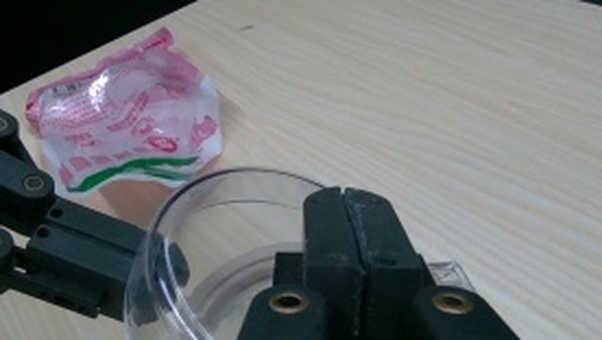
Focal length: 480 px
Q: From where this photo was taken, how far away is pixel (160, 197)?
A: ~33.6 centimeters
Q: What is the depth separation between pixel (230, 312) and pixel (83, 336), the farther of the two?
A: ~11.1 centimeters
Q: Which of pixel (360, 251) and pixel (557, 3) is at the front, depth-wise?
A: pixel (360, 251)
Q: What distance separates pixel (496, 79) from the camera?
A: ~37.5 centimeters
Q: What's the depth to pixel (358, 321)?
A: ~7.8 centimeters
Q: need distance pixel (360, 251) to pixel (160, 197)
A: ~27.6 centimeters
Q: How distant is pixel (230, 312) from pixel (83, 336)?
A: ~15.6 centimeters
